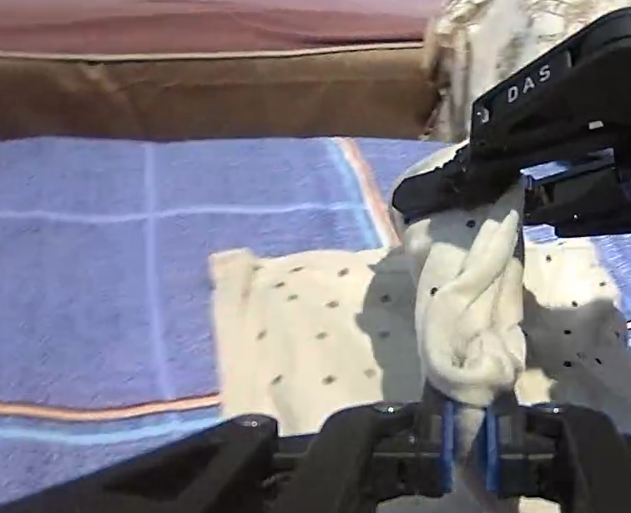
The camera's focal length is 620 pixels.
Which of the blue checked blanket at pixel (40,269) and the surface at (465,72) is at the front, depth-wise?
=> the blue checked blanket at pixel (40,269)
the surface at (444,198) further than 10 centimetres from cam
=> yes
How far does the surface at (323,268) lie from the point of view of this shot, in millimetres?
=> 371 millimetres
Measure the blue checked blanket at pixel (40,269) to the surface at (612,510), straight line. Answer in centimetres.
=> 34 centimetres
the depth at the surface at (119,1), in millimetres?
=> 900 millimetres
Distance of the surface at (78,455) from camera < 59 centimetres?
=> yes
